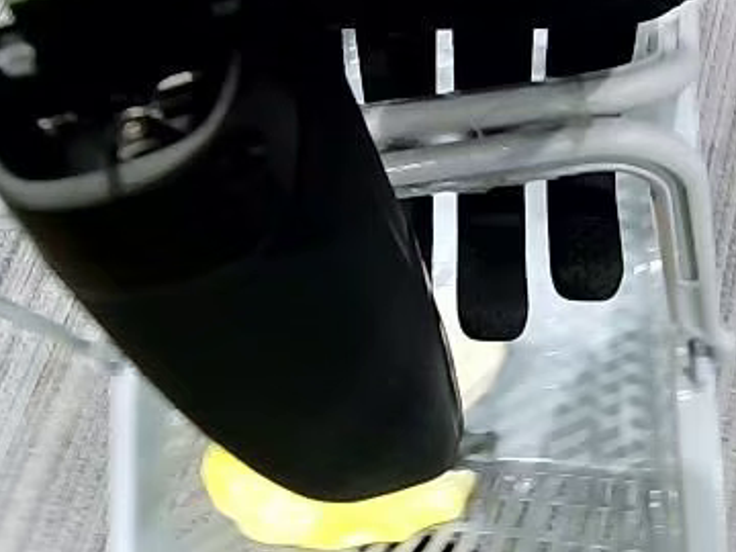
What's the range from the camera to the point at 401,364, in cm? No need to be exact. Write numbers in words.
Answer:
Eight centimetres.
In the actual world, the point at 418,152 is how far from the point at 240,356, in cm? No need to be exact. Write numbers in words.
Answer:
Five centimetres.
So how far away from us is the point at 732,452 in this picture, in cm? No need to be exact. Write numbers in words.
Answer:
Fifty-three centimetres.
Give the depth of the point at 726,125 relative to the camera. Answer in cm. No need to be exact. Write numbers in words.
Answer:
Fifty-eight centimetres.
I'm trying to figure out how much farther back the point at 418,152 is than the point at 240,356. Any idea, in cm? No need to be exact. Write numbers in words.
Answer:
Three centimetres.
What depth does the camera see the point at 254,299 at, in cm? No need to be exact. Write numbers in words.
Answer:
Six centimetres.
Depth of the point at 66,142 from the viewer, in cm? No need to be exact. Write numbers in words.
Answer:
Six centimetres.
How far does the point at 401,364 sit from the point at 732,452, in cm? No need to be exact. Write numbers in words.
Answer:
Fifty-seven centimetres.
